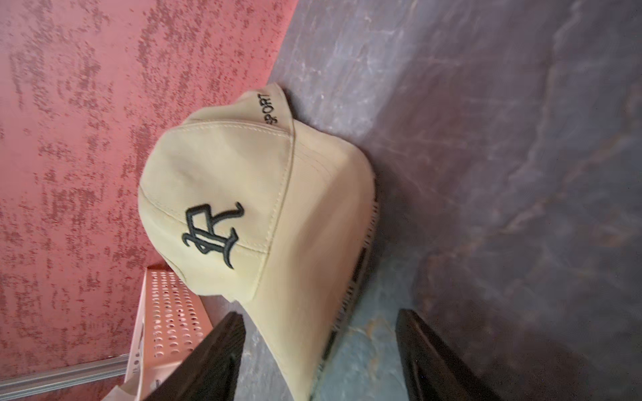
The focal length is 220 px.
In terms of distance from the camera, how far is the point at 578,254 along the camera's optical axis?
0.068 meters

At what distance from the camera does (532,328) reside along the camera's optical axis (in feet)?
0.242

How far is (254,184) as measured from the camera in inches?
6.44

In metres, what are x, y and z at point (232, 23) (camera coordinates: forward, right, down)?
(0.283, -0.106, -0.203)

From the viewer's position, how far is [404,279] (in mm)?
111

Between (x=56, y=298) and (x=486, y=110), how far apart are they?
70.9 centimetres

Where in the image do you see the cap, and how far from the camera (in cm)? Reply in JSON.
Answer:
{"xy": [243, 195], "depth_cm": 16.1}

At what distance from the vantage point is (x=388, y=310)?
115 millimetres

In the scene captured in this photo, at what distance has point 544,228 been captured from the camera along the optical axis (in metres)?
0.075

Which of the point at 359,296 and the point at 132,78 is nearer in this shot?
the point at 359,296

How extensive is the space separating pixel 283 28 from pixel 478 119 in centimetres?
30.3

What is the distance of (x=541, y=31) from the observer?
0.083 m

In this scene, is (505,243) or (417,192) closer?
(505,243)

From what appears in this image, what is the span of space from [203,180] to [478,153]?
0.547 feet

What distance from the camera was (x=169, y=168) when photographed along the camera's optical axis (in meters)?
0.175

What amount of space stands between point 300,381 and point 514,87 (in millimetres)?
155

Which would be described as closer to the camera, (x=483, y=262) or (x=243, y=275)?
(x=483, y=262)

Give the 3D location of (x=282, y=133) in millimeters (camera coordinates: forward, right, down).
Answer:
(191, -29, -50)
